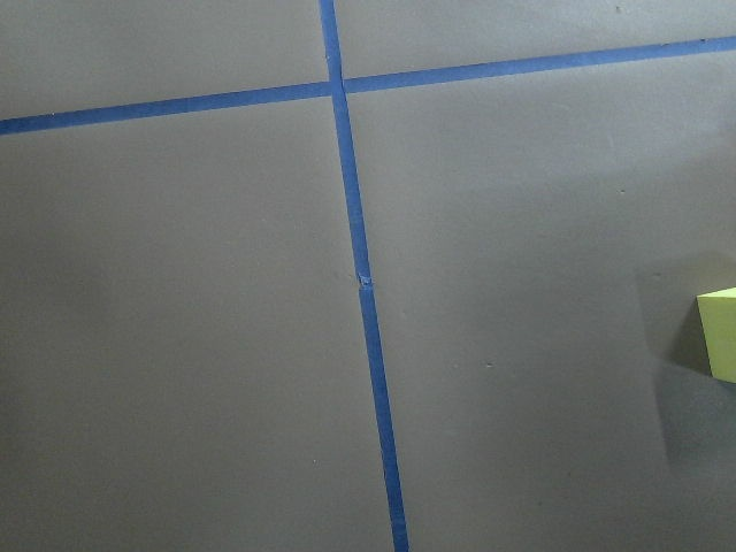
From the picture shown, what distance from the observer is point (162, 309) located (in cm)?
35.3

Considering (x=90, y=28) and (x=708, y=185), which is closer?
(x=90, y=28)

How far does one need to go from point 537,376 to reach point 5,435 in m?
0.35

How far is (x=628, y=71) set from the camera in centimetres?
37.6

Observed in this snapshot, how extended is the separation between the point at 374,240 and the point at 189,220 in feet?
0.41

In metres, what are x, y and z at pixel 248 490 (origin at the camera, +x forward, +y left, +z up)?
(0.354, 0.079, -0.140)

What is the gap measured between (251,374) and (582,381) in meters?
0.23

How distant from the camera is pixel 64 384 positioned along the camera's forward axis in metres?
0.35

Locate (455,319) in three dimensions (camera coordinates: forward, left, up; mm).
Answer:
(365, -60, -27)

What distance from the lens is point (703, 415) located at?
376mm

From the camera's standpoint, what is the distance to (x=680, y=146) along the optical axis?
0.38 metres

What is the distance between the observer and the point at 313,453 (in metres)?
0.36

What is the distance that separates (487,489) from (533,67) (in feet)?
0.96

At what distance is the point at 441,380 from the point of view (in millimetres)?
364

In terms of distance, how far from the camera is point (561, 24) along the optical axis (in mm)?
373

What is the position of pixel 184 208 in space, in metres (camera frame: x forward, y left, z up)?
(0.355, 0.122, 0.047)

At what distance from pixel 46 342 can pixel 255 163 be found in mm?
179

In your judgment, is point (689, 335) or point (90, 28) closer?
point (90, 28)

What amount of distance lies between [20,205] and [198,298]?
0.13m

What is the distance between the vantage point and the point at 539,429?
0.37 meters
